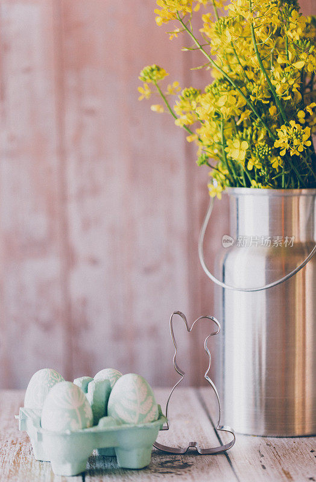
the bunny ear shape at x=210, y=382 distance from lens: 0.706 meters.
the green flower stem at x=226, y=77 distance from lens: 0.730 meters.
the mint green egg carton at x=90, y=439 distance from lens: 0.643 meters.
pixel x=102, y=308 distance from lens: 0.950 meters.
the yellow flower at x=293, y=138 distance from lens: 0.712 meters.
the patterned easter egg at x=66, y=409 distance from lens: 0.635 meters.
